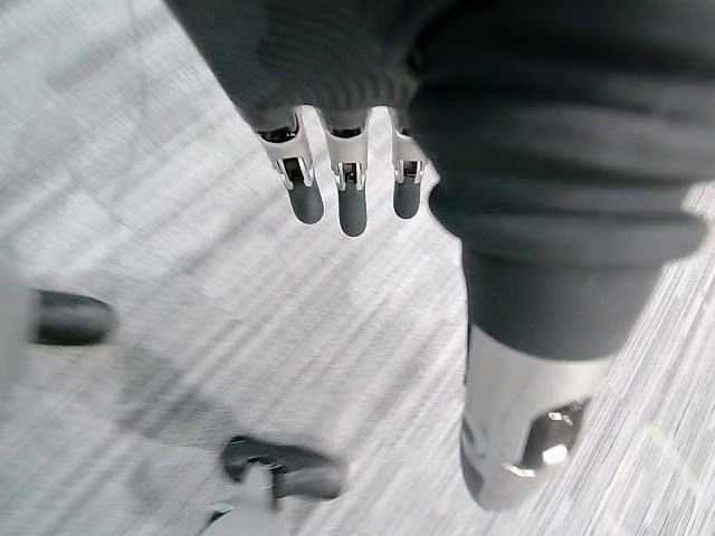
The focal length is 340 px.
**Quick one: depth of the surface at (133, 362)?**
Approx. 46.2 centimetres.

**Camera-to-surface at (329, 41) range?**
Approx. 5.8 centimetres.

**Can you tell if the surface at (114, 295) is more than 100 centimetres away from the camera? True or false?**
False.

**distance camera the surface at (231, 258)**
Approx. 51.8 centimetres.

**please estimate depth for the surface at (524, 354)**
Approx. 6.0 centimetres.

